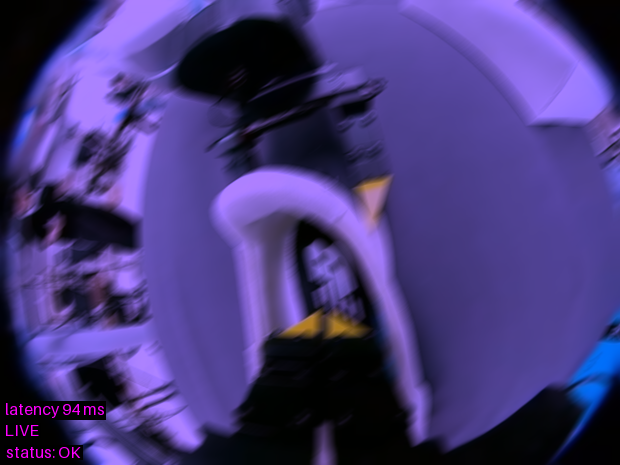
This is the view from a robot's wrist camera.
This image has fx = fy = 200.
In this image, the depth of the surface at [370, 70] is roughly 18.6 centimeters.
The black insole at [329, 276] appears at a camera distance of 11.4 centimeters.
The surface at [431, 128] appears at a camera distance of 16.1 centimeters.
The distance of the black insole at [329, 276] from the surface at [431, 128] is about 17.4 centimeters.
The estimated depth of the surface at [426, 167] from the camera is 16.0 centimeters.
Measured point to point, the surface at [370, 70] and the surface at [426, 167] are 15.3 centimeters apart.
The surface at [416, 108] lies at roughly 16.7 centimeters from the camera.
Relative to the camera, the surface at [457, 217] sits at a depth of 14.9 centimeters.
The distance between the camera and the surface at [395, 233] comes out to 16.2 centimeters.
